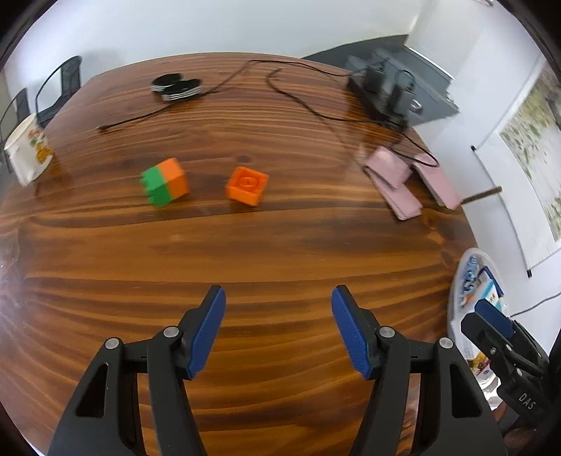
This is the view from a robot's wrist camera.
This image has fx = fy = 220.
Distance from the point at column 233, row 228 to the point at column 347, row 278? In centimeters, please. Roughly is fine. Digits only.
13

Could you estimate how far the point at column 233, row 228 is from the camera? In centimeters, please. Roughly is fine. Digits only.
21

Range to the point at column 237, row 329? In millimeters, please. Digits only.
170

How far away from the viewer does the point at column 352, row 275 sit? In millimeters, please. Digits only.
213

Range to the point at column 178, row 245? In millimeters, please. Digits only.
194

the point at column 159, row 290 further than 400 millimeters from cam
No

